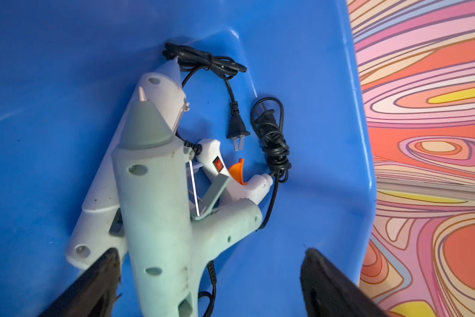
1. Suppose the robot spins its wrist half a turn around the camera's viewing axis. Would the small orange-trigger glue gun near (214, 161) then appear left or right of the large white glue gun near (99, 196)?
left
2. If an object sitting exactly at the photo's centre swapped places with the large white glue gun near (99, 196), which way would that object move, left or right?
left
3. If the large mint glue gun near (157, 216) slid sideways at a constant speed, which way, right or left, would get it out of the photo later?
right
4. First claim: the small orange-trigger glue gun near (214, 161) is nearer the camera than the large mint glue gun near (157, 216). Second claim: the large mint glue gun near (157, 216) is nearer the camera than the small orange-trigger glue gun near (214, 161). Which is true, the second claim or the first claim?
the second claim
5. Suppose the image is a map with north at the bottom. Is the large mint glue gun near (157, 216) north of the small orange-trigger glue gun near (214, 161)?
yes
